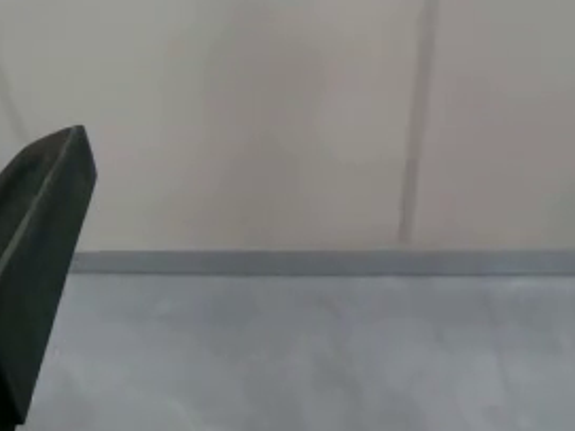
Say how far point (425, 427) is from point (279, 100).
A) 40 centimeters
B) 19 centimeters
C) 81 centimeters
A
How much distance separates the camera from point (279, 100)?
A) 14 centimeters
B) 66 centimeters
C) 30 centimeters
B
How far off is point (170, 395) from whoever took this picture?
A) 118 centimeters
B) 37 centimeters
C) 54 centimeters
D) 80 centimeters
D
how far away is point (499, 173) from the camera in this shot
A) 72 centimeters
B) 137 centimeters
A
Can you measure point (170, 395) to point (499, 173)?
A) 21 centimeters
B) 44 centimeters
B
Distance of point (56, 88) relative to point (563, 215)?
A) 14 centimeters
B) 55 centimeters
C) 28 centimeters
B
Is point (425, 427) or point (56, 88) the nearer one?
A) point (425, 427)
B) point (56, 88)
B
